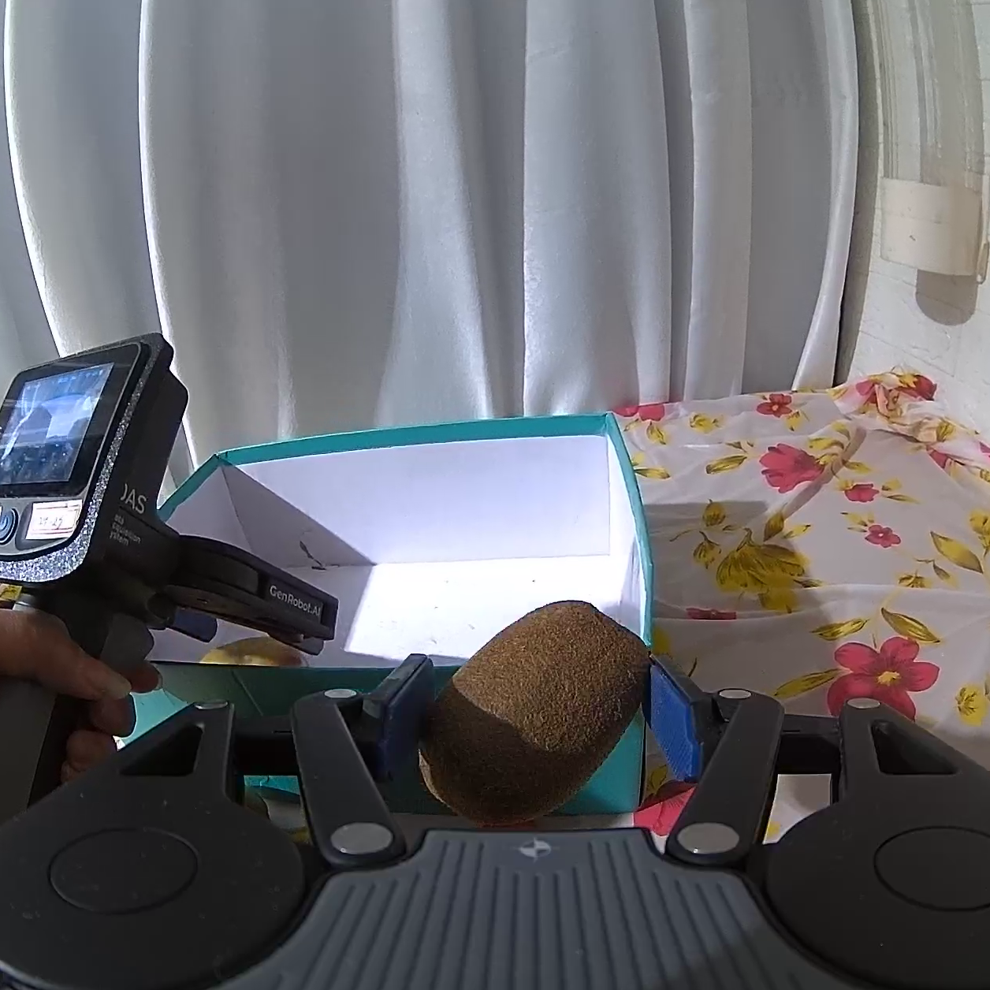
Prompt: Which is nearer to us in this shot, the floral cloth near (881, 595) or the kiwi near (534, 713)?
Response: The kiwi

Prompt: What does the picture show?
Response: A gripper holds a brown, fuzzy kiwi in front of an open teal-edged box, with a second hand-held gripper at the left.

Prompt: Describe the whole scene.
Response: A black and grey gripper with blue pads holds a kiwi near an open box with a white interior and teal edges. A hand at the left holds another gripper device with a screen, reaching over the box. The box sits on a floral cloth, with pale curtains behind it and a white wall at the right.

Prompt: I'm about to grab the kiwi near (534, 713). How wide is it? No need to be exact. Spell it out.
Response: Four centimetres

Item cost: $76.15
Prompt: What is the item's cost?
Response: The item costs $76.15.

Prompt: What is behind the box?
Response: A pale, silvery curtain is behind the box.

